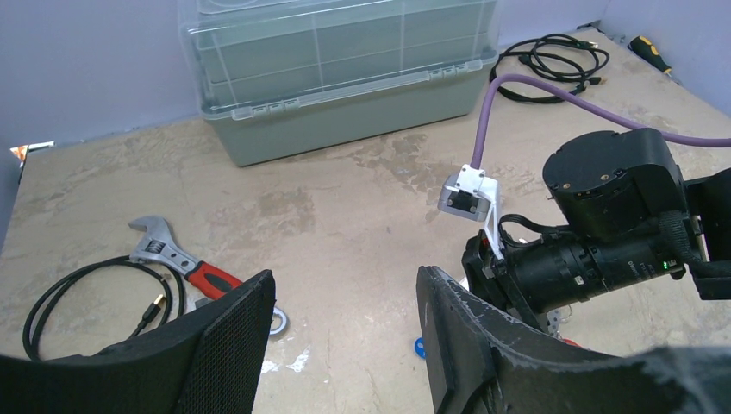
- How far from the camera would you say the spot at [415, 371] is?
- 381 mm.
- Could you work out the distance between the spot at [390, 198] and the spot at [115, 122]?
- 487 mm.
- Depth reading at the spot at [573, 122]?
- 616 mm.
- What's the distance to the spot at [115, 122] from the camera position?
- 620 mm.
